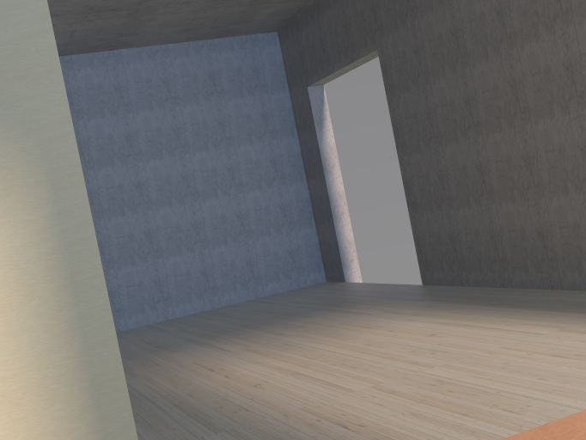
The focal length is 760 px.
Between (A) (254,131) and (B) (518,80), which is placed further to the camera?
(A) (254,131)

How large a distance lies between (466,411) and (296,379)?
48.4 inches

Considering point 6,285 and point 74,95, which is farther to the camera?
point 74,95

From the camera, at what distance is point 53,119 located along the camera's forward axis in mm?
2226

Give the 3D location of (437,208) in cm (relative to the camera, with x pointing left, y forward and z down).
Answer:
(-116, 624, -9)

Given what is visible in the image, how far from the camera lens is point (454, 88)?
576cm

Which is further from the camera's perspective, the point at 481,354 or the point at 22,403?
the point at 481,354

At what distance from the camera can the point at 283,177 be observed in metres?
8.24

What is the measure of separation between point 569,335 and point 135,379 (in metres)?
2.60

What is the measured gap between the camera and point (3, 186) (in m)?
2.16

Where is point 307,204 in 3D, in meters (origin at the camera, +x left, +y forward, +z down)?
(-0.15, 8.34, -0.16)

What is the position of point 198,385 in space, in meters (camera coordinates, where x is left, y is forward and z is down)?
(0.53, 4.28, 0.94)

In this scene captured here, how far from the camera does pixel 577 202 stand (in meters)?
4.87

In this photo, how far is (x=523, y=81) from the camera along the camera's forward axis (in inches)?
201

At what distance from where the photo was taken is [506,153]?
17.7 ft

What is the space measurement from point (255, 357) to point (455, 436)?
2.25 metres

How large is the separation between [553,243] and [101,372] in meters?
3.69

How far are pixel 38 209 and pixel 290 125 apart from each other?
6247mm

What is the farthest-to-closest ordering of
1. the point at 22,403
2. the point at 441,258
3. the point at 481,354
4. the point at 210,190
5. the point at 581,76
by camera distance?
1. the point at 210,190
2. the point at 441,258
3. the point at 581,76
4. the point at 481,354
5. the point at 22,403

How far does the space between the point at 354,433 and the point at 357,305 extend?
10.7 feet

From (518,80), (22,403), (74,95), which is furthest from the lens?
(74,95)

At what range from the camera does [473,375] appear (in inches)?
136

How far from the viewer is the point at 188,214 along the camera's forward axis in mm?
7801
